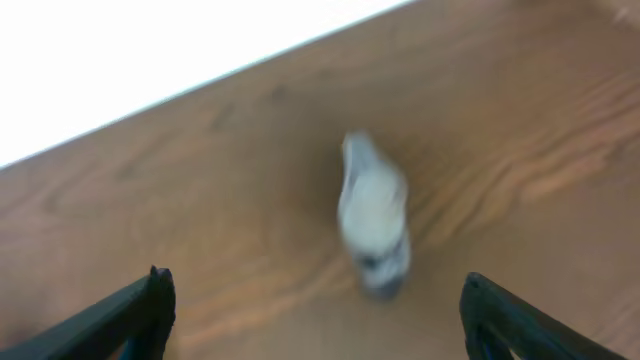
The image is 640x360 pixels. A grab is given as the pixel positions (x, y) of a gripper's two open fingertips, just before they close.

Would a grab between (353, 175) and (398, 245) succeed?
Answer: No

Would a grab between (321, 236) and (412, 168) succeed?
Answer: Yes

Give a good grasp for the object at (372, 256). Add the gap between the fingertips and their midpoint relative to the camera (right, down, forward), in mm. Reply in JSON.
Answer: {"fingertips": [[336, 229], [411, 188]], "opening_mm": 56, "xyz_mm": [38, 20, 212]}

